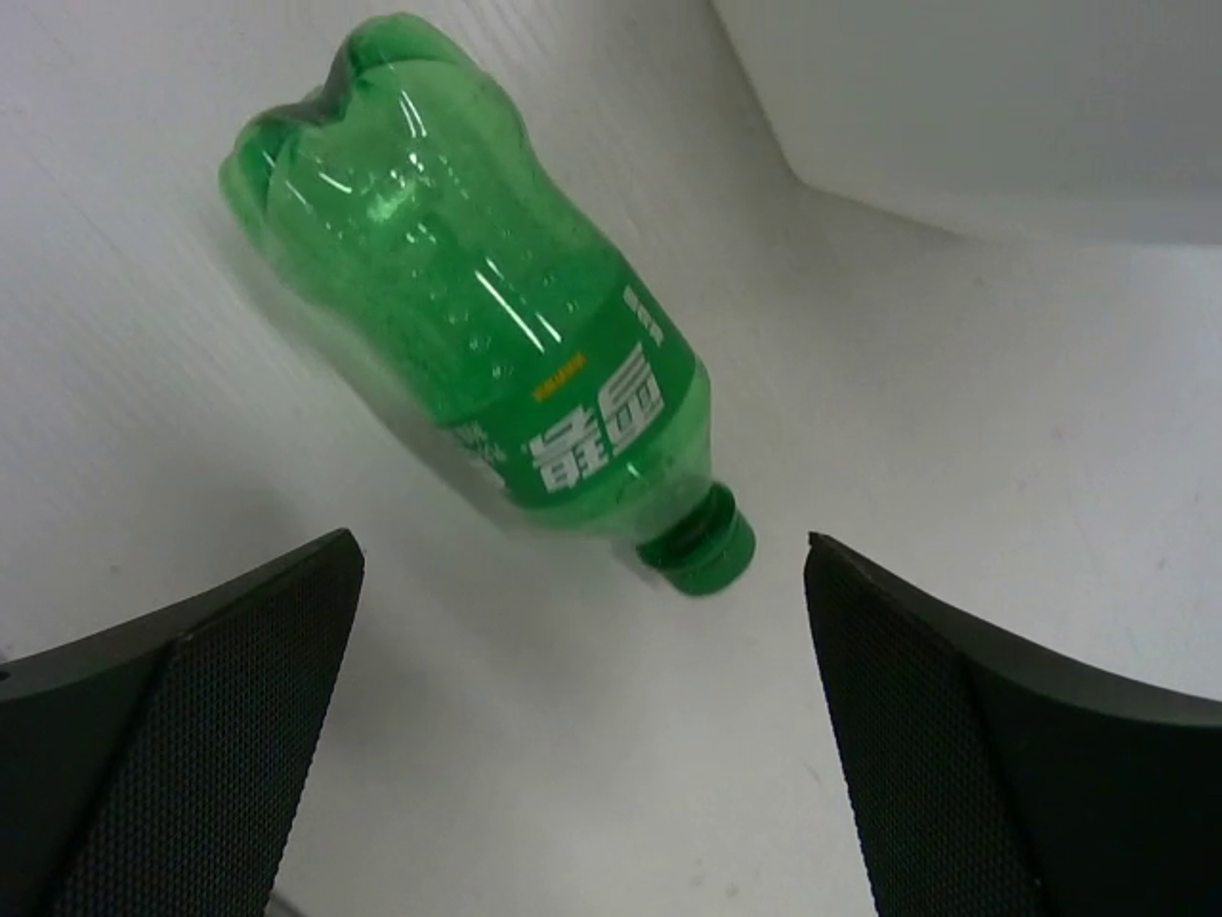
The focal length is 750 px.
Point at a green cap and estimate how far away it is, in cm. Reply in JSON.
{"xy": [697, 543], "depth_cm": 21.1}
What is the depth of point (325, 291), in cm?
15.4
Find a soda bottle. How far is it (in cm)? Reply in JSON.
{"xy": [449, 287], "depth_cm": 15.0}
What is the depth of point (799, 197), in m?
0.224
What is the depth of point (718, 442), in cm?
23.4
